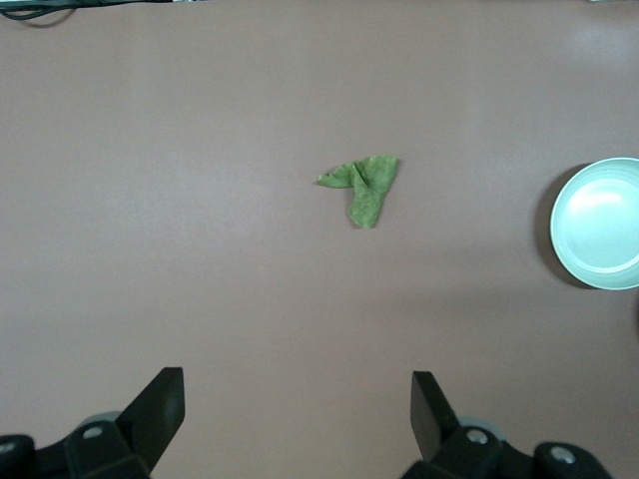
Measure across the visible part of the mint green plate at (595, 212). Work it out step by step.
Actual size ≈ 18.5 cm
Edge pixels: (594, 163), (594, 285)
Size in the image = 285 − 163 = 122 px
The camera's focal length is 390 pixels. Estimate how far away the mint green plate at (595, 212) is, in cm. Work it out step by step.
Depth = focal length × actual size / size in the image = 390 × 18.5 / 122 = 59.1 cm
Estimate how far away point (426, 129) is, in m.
0.60
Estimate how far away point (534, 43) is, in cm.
58.7
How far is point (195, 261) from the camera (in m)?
0.62
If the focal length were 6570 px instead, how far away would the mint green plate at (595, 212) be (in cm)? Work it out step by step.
Depth = focal length × actual size / size in the image = 6570 × 18.5 / 122 = 996.3 cm
